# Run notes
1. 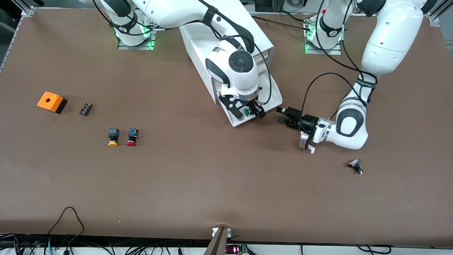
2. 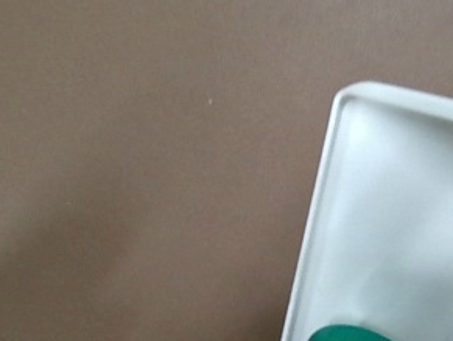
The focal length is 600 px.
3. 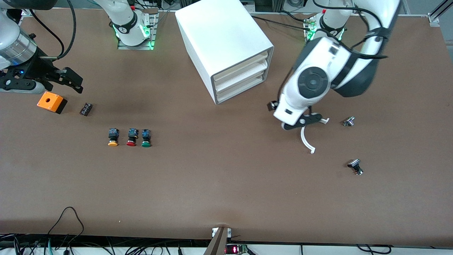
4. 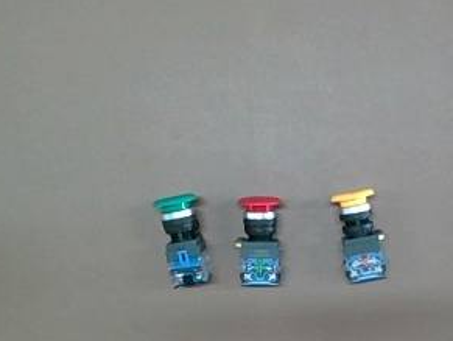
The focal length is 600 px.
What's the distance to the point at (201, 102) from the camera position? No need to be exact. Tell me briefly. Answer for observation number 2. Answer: 28 centimeters from the camera.
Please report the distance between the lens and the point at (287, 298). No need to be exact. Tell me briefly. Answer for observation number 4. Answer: 55 centimeters, roughly.
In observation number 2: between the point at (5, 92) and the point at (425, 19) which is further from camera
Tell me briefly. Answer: The more distant is the point at (5, 92).
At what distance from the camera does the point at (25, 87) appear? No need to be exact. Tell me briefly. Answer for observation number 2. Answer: Somewhere near 31 centimeters.
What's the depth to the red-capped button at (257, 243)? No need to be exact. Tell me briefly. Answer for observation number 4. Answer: Maybe 53 centimeters.
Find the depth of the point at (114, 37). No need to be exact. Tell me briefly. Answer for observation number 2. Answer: 29 centimeters from the camera.
